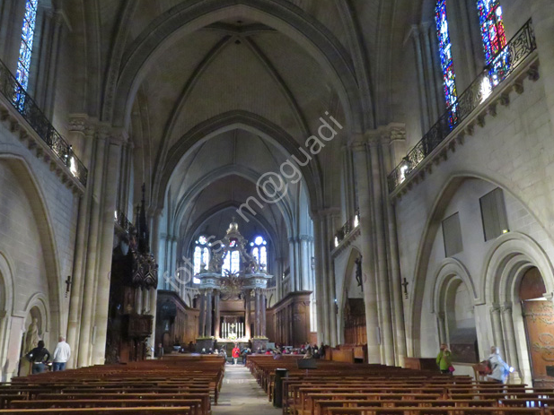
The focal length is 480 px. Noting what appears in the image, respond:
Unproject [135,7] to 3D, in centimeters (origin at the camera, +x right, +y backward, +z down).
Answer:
(-481, -1603, -678)

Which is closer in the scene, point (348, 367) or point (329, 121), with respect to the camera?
point (348, 367)

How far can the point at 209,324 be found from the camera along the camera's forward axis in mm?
35075

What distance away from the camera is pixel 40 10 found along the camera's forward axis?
516 inches

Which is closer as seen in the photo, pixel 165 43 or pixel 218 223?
pixel 165 43

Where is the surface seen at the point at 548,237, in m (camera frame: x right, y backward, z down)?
(4.49, -8.14, 0.51)

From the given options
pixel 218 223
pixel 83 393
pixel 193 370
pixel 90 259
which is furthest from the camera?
pixel 218 223

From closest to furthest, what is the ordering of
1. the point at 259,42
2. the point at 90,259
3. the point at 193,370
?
the point at 193,370, the point at 90,259, the point at 259,42

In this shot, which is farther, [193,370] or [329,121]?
[329,121]

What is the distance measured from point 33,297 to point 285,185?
74.1ft

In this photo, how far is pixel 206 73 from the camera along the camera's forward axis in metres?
23.7

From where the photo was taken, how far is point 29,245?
36.7 feet

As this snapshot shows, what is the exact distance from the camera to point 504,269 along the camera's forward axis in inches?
384

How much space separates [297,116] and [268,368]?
49.3 ft

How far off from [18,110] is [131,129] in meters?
13.0

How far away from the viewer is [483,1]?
37.8 feet

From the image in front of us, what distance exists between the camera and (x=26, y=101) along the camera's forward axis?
35.9 ft

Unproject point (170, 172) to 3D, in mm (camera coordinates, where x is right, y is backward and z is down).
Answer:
(-5676, -25100, -1857)

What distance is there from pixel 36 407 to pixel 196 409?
145cm

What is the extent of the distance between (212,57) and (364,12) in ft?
28.6

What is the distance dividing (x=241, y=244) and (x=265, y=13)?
22.7m

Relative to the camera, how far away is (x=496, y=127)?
9.46 metres

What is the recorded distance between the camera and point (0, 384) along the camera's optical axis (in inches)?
246
